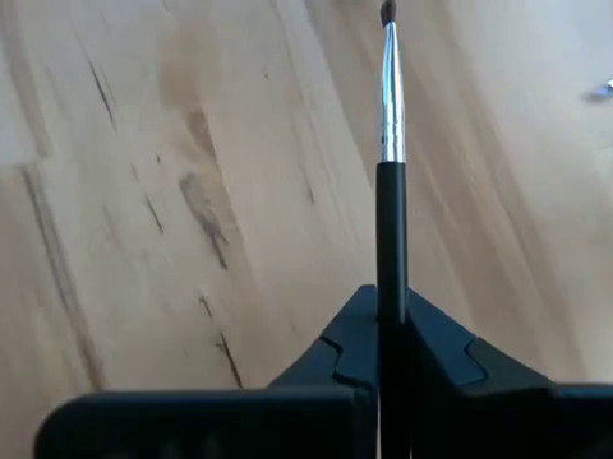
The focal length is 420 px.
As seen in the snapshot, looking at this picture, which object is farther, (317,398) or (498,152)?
(498,152)

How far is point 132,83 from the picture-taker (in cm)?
13.6

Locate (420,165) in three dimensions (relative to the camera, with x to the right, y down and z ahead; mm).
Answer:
(40, -22, 140)

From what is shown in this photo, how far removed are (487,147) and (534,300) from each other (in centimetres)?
5.6

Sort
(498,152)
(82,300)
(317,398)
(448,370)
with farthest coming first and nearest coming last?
(498,152) → (82,300) → (448,370) → (317,398)

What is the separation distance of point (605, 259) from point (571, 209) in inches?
0.87

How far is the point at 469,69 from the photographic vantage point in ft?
0.49

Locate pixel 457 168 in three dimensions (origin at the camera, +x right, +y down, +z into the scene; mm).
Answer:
(53, -21, 141)

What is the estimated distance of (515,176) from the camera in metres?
0.14

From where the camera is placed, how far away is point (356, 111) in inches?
5.56

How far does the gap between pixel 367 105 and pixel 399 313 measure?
0.08 metres

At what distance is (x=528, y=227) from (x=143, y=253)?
126mm

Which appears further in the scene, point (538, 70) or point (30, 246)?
point (538, 70)

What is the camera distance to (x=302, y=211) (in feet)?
0.43

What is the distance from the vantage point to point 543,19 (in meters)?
0.16

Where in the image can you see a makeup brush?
(390,140)

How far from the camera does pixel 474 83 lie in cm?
14.8

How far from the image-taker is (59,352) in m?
0.12
